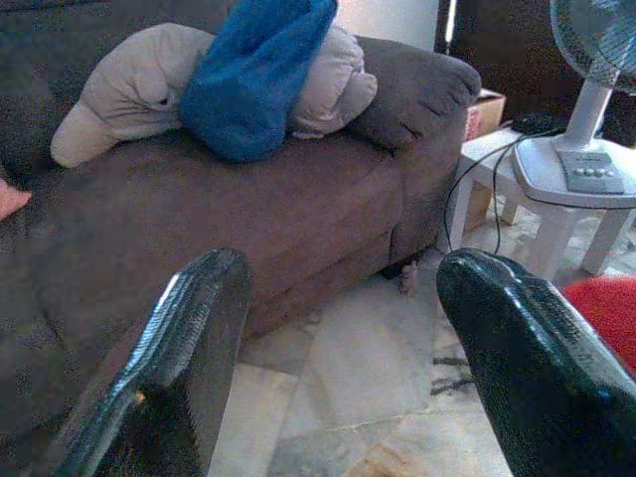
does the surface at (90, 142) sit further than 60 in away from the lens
No.

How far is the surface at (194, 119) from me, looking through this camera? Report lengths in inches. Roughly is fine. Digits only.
30

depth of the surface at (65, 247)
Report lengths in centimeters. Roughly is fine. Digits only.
62

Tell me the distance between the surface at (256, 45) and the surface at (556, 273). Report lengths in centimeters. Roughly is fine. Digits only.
94

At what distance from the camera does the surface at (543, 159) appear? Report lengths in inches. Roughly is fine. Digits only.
33

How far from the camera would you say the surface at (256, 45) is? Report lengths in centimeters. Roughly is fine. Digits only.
72

